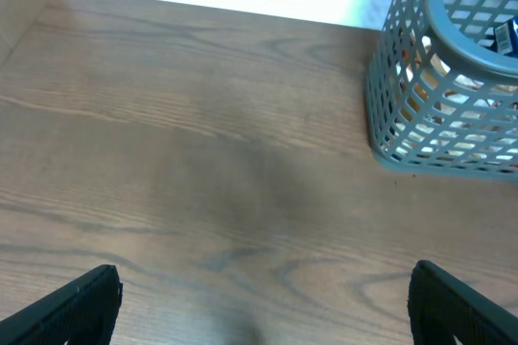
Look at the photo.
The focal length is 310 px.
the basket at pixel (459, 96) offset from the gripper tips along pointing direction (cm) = 29
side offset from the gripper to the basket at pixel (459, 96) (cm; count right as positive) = 25
